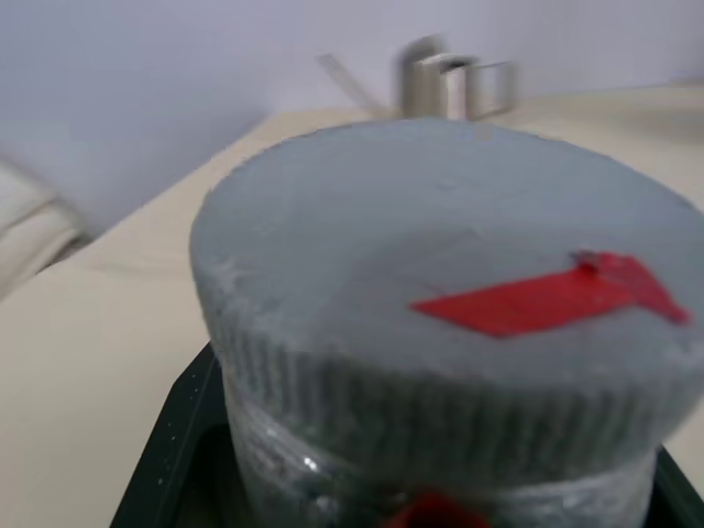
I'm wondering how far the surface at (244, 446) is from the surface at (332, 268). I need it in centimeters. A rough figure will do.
about 3 centimeters
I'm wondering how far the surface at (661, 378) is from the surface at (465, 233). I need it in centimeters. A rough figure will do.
about 3 centimeters
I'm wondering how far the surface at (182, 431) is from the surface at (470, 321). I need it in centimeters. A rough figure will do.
about 4 centimeters
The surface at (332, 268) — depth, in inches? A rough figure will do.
about 2 inches
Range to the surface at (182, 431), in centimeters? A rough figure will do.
about 6 centimeters
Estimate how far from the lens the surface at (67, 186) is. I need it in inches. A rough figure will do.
about 32 inches
